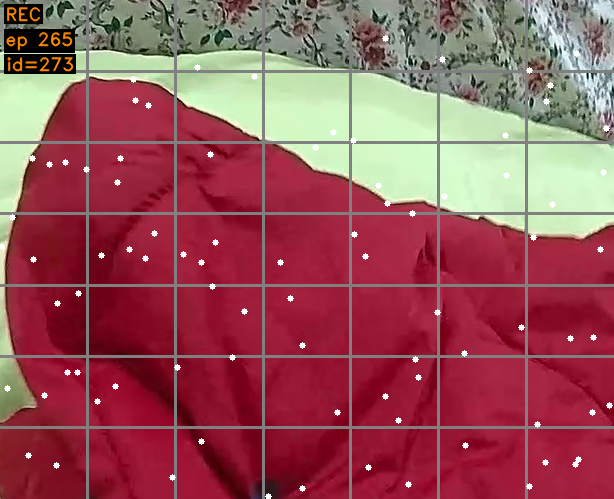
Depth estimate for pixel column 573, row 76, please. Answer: 21.2 inches
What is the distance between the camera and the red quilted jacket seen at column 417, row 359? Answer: 5.7 inches
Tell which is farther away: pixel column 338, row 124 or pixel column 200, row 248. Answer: Pixel column 338, row 124
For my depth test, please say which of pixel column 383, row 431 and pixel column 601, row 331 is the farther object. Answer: Pixel column 601, row 331
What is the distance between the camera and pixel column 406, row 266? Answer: 6.4 inches
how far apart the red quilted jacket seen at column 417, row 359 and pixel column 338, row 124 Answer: 12.0 inches
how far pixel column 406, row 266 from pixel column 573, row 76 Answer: 20.8 inches
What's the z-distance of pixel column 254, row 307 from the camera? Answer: 5.3 inches
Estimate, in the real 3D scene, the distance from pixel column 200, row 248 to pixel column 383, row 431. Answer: 2.8 inches
